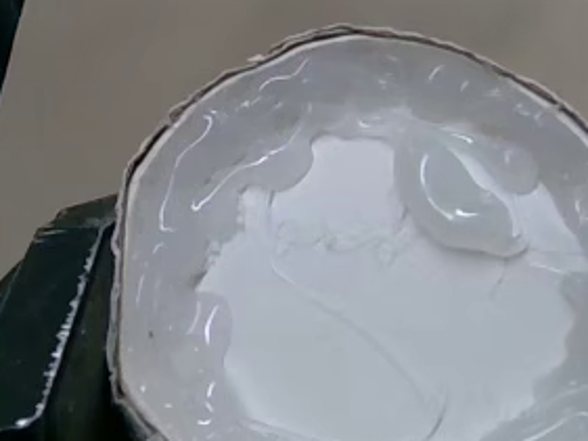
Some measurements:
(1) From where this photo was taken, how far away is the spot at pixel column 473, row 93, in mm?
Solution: about 86mm
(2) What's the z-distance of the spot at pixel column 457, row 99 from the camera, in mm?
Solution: about 86mm
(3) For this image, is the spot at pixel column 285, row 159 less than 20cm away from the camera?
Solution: yes
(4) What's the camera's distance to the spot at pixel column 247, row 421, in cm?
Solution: about 7.1cm
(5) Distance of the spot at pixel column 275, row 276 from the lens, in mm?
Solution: about 79mm
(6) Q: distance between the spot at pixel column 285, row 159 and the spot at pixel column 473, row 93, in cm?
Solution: about 2.1cm
